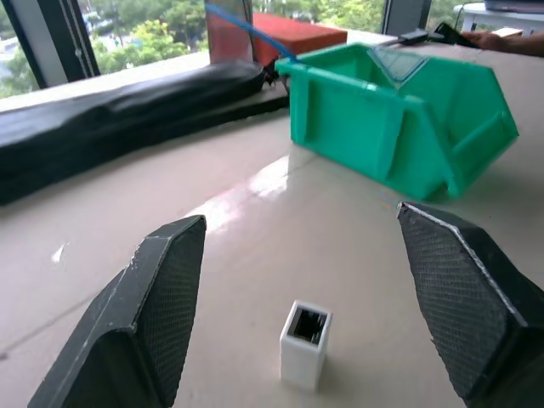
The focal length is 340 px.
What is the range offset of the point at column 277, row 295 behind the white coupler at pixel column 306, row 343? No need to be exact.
6 cm
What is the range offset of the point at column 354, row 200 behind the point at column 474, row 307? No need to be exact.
20 cm
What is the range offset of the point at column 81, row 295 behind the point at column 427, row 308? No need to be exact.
11 cm
